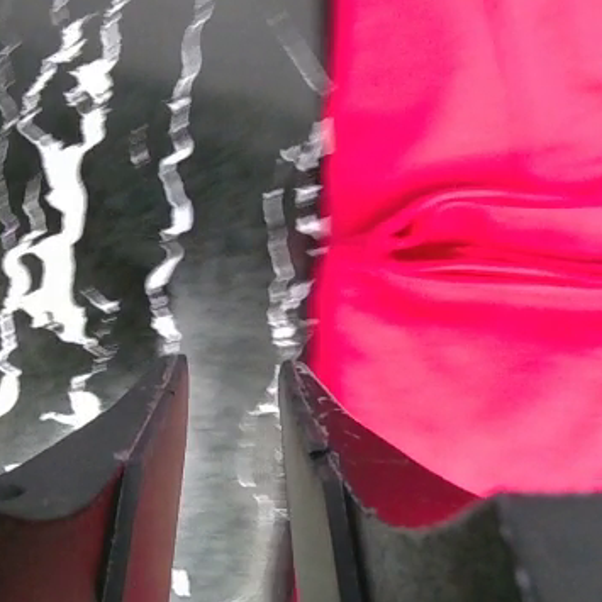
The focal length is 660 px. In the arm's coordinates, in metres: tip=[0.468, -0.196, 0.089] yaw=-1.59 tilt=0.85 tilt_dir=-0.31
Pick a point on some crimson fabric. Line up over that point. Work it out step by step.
Crimson fabric: at (553, 44)
Going straight down, the gripper lands at: (161, 338)
Gap right in the picture ≈ 0.150 m
Gap up in the picture ≈ 0.112 m
Picture right, in the arm's axes = (cos(yaw), sin(yaw)) = (cos(-1.59), sin(-1.59)) = (-0.019, -1.000)
Picture up, in the arm's axes = (-sin(yaw), cos(yaw)) = (1.000, -0.019)
Move = gap right × picture right + gap up × picture up = 0.150 × (-0.019, -1.000) + 0.112 × (1.000, -0.019) = (0.109, -0.152) m
Target = tip + move = (0.468, -0.196) + (0.109, -0.152) = (0.577, -0.348) m
Length of the move = √(0.109² + (-0.152)²) = 0.187 m
Lined up before the move (within 0.02 m)? 0.187 ≥ 0.02, so no
